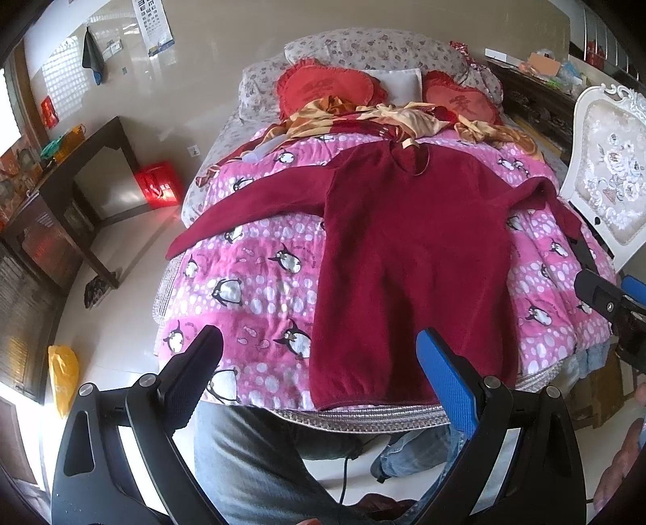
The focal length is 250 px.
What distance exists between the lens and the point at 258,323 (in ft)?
1.072

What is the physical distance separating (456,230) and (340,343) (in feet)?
0.937

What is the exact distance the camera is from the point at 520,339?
260 mm

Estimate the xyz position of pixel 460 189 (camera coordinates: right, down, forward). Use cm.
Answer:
(28.8, -15.4, 43.5)

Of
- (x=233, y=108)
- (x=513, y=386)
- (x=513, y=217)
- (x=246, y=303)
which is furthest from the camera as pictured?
(x=233, y=108)

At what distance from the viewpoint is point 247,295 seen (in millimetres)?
352

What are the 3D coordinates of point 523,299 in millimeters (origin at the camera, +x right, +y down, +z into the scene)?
(329, 56, 301)

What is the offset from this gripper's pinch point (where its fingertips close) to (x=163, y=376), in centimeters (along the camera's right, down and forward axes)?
(-5.4, 0.4, -6.3)

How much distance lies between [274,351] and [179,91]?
5.004 ft

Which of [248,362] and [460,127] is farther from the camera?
[460,127]

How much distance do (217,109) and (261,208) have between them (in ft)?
3.828

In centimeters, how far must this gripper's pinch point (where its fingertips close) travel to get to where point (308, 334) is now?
19.8

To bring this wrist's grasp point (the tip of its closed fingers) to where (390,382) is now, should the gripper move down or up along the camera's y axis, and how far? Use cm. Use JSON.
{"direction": "down", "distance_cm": 9.2}

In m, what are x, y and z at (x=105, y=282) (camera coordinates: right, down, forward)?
(-1.216, 0.103, 1.021)

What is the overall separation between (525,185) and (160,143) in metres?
1.818

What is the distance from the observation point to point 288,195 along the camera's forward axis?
0.462 meters

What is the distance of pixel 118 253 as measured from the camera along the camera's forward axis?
51.19 inches

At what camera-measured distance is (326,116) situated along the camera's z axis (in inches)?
26.32

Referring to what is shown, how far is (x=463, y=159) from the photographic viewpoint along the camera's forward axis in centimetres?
45.1

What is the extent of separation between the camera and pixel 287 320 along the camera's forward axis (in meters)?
0.331

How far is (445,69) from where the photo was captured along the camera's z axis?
79.5cm

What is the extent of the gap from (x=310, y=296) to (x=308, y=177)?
9.63 inches

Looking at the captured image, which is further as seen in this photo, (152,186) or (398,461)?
(152,186)

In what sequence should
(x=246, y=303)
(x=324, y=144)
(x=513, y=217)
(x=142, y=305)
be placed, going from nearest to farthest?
(x=246, y=303) < (x=513, y=217) < (x=324, y=144) < (x=142, y=305)

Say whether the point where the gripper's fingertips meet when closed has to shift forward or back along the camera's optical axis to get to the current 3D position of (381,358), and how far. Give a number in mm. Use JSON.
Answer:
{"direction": "forward", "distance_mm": 129}

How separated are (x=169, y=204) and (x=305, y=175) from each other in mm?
1429

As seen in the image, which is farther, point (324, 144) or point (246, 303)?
point (324, 144)
